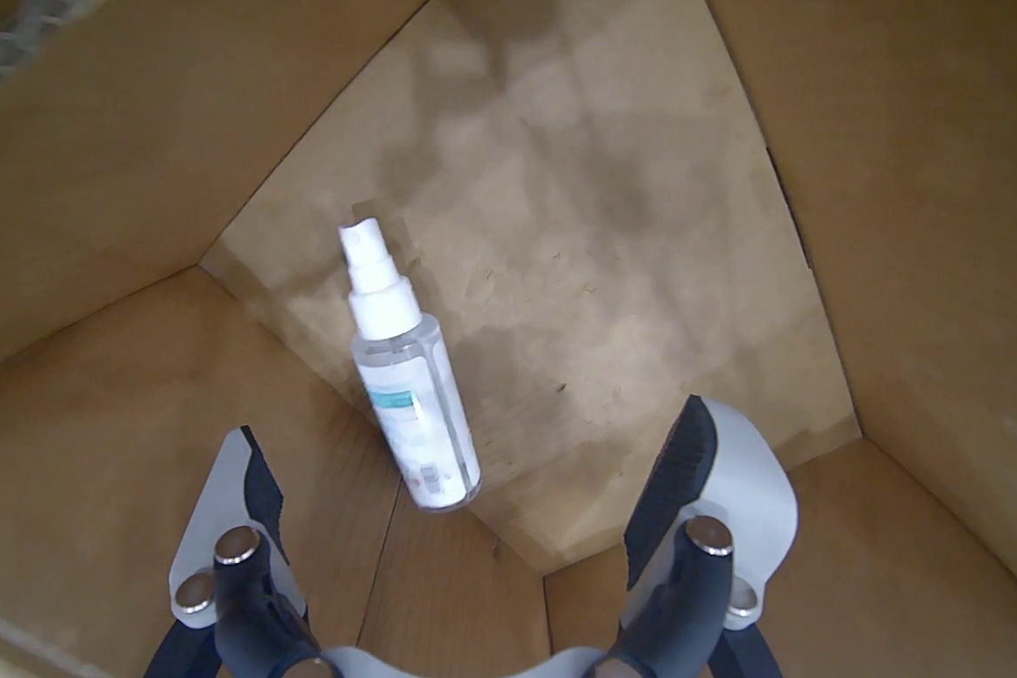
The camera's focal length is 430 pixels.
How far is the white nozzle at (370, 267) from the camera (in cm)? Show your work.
Real span ≈ 4.6 cm
Endpoints: (355, 224), (394, 336)
Span in the image = √((394 - 355)² + (336 - 224)²) = 119 px
Depth = focal length · real span / span in the image = 430 · 4.6 / 119 = 16.6 cm
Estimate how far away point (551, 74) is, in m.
0.153
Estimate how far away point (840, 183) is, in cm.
13.0
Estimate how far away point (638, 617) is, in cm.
6.8
